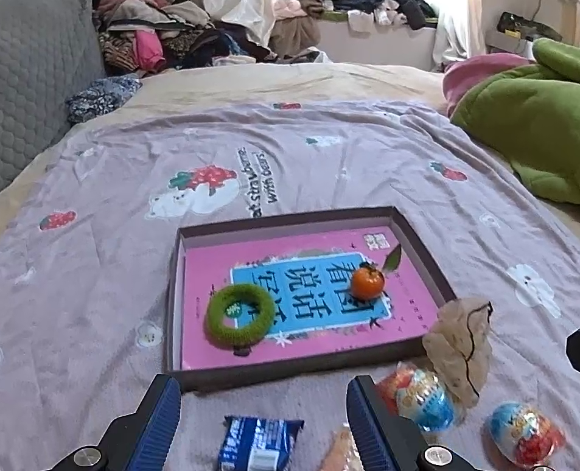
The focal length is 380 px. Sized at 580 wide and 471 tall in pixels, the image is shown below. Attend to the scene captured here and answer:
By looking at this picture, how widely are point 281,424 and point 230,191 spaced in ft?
1.34

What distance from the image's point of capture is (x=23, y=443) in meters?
0.25

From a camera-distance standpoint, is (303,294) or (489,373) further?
(303,294)

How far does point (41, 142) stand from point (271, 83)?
79.4 centimetres

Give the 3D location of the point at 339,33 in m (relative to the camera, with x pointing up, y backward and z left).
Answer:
(1.526, -2.517, -0.386)

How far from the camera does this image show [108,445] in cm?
7.3

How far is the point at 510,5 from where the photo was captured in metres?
2.35

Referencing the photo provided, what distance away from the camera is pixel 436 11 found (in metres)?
2.58

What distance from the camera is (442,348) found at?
0.957 feet

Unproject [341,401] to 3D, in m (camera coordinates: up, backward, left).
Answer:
(-0.146, -0.308, -0.048)

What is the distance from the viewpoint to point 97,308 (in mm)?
394

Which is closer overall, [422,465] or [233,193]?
[422,465]

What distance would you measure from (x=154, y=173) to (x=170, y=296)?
13.70 inches

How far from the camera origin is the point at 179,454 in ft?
0.86

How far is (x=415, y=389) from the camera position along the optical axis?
26.5cm

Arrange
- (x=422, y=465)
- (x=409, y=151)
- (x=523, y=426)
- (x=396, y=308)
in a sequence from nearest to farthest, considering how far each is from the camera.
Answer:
(x=422, y=465), (x=523, y=426), (x=396, y=308), (x=409, y=151)

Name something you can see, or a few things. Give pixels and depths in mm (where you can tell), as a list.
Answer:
- green fuzzy ring (241,314)
- shallow box tray (295,367): 326 mm
- blue snack packet (259,451): 251 mm
- small orange fruit (368,281): 402 mm
- tan pouch (460,340): 292 mm

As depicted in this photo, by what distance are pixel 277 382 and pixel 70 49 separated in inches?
56.99
